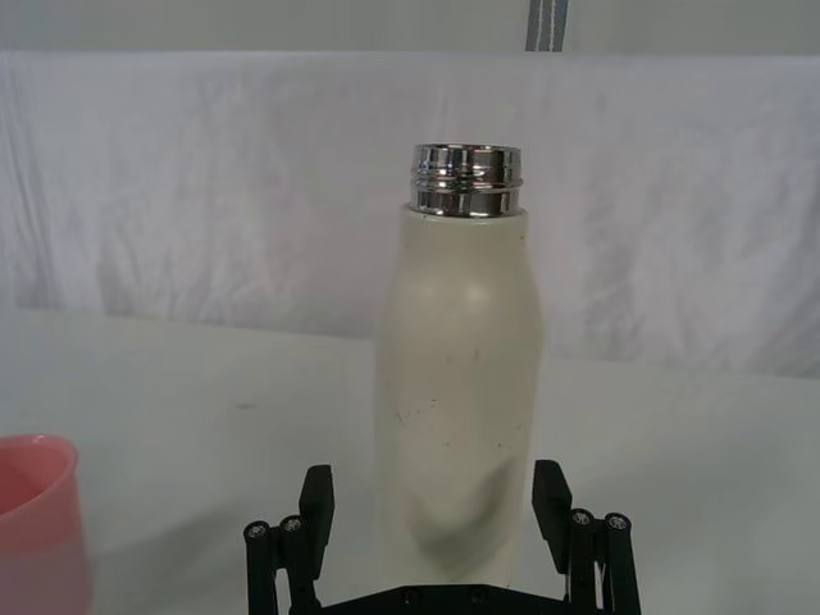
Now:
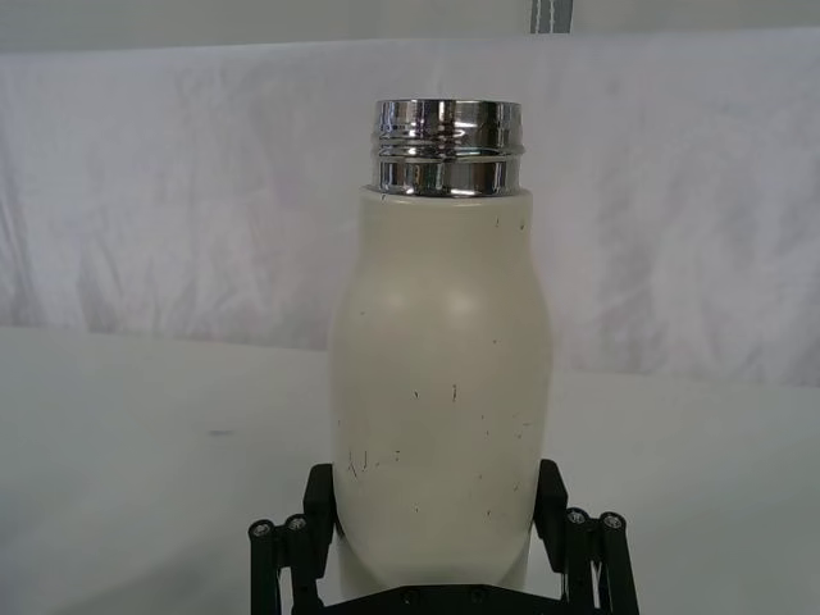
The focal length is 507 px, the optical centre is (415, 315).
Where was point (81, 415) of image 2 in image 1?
[116, 391]
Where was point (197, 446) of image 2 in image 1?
[227, 419]
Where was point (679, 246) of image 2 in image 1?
[657, 247]
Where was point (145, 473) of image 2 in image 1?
[183, 441]
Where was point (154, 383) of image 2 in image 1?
[179, 364]
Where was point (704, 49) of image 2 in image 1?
[683, 71]
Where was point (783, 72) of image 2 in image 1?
[751, 94]
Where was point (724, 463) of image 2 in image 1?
[688, 438]
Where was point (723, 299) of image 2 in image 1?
[695, 295]
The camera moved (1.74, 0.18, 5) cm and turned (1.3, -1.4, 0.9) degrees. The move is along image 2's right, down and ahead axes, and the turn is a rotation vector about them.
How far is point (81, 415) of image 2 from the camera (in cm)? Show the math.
Same point in image 1: (116, 391)
Lens distortion: small
With the camera's turn undone = (116, 391) rotated by (-1.3, 1.4, -0.9) degrees = (133, 406)
Disparity in x = 133 - 81 = 52 px
Pixels from centre = 133 - 415 = -282 px
Depth = (focal length × move right - pixels from centre × move ahead) / disparity = (507 × 1.74 - (-282) × 5) / 52 = (882.18 - (-1410)) / 52 = 2292.18 / 52 = 44.1 cm
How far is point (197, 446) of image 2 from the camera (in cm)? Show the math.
Same point in image 1: (227, 419)
Lens distortion: small
With the camera's turn undone = (227, 419) rotated by (-1.3, 1.4, -0.9) degrees = (242, 433)
Disparity in x = 242 - 197 = 45 px
Pixels from centre = 242 - 415 = -173 px
Depth = (focal length × move right - pixels from centre × move ahead) / disparity = (507 × 1.74 - (-173) × 5) / 45 = (882.18 - (-865)) / 45 = 1747.18 / 45 = 38.8 cm
